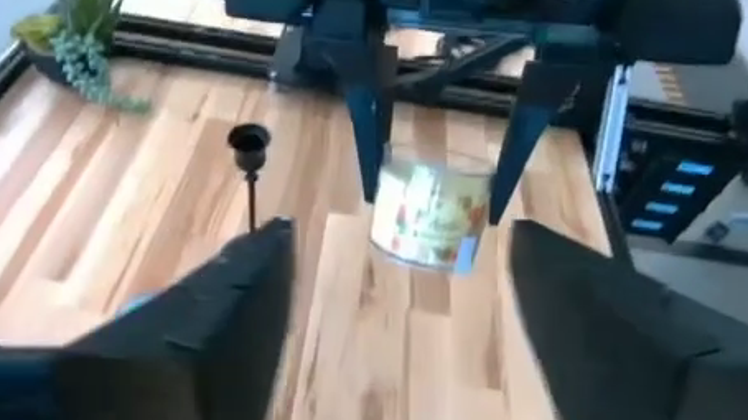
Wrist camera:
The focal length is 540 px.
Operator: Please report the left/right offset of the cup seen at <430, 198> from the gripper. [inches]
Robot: 0.8 inches to the right
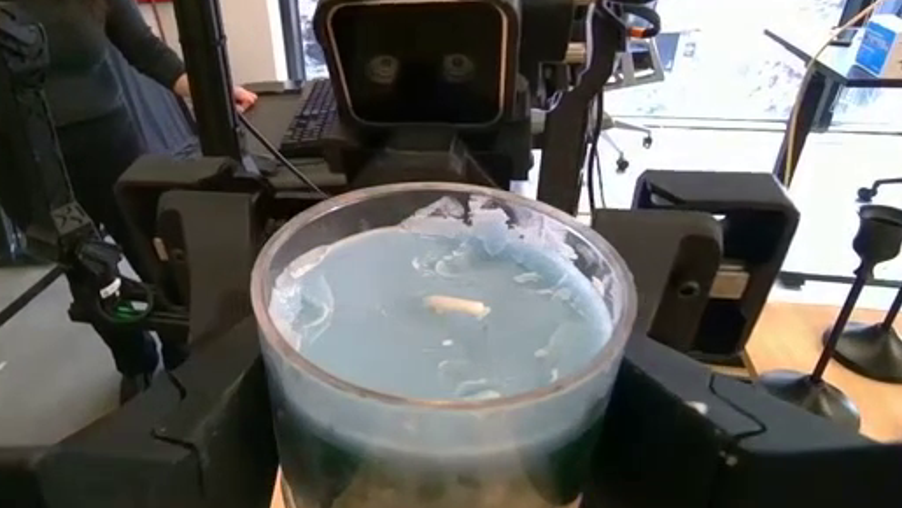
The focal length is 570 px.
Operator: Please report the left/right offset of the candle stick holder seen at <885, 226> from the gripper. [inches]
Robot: 12.3 inches to the right
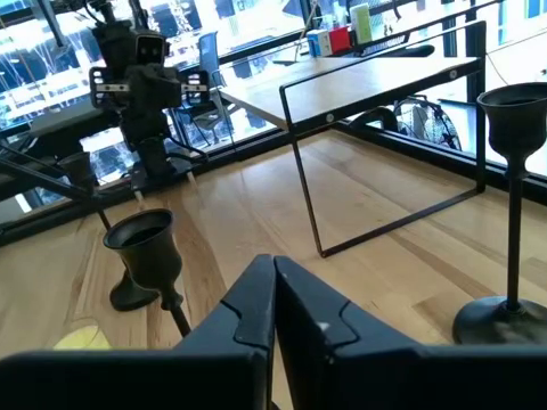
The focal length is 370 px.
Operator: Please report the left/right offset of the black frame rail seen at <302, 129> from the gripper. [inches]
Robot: 1.7 inches to the right
